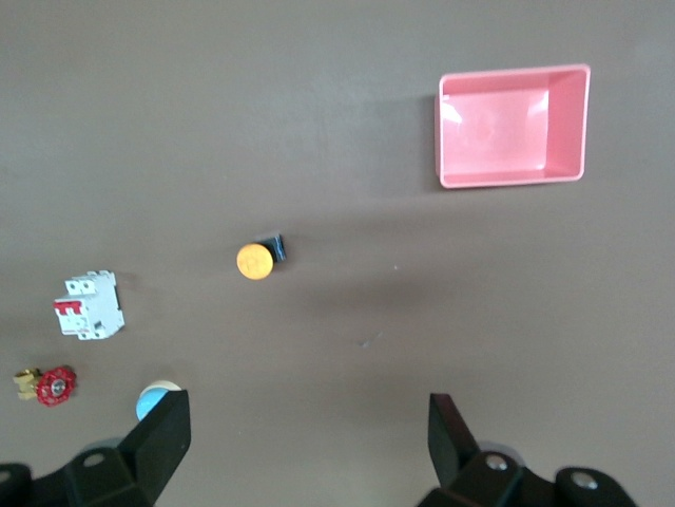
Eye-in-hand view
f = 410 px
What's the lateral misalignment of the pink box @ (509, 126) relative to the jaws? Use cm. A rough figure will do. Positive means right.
+21
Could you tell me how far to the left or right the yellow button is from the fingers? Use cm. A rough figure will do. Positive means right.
-8
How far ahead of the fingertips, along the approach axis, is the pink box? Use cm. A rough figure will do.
33
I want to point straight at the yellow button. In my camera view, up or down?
up
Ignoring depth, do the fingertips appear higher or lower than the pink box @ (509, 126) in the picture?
lower
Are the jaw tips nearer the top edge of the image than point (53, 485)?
yes
